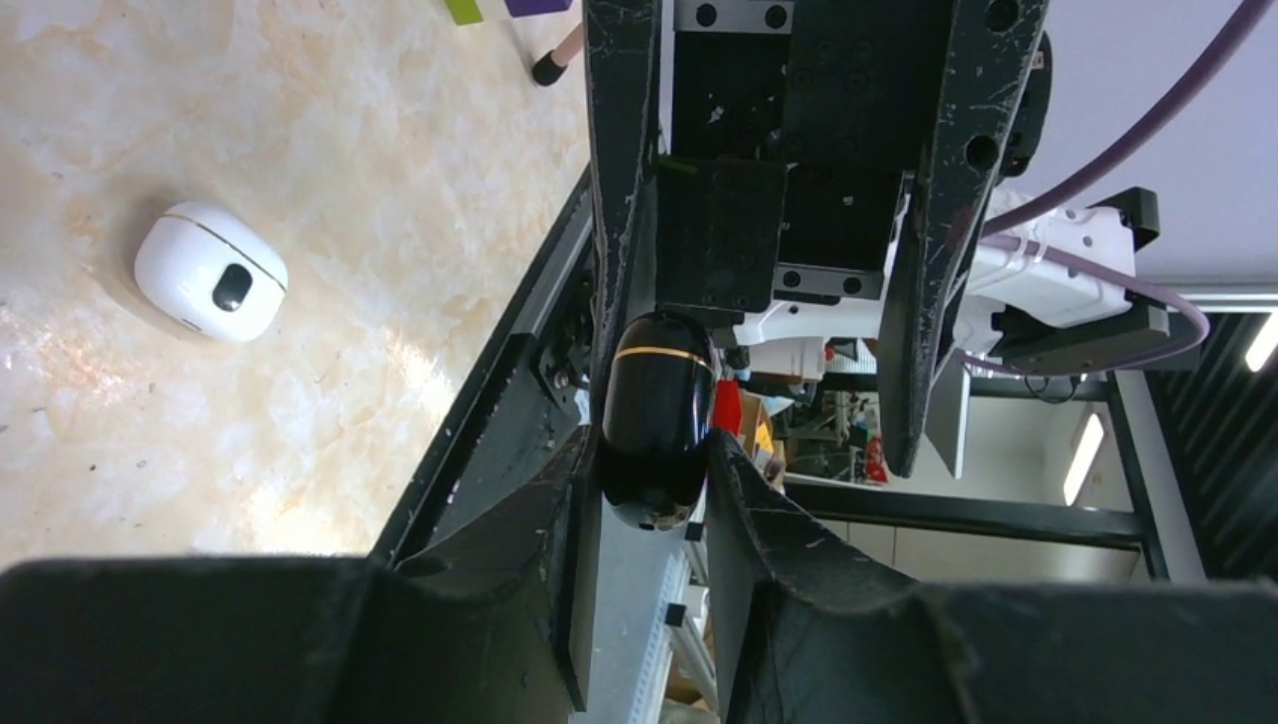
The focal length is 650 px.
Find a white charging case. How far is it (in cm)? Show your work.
Position in the image: (210, 272)
Edge pixels: (181, 321), (244, 225)
Size in the image = sqrt((244 - 181)^2 + (321 - 225)^2) = 115 px
Actual size ≈ 4.3 cm
Depth = focal length * actual size / size in the image = 650 * 4.3 / 115 = 24.3 cm
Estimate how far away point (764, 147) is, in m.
0.206
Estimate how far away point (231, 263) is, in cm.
24.8
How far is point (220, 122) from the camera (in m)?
0.268
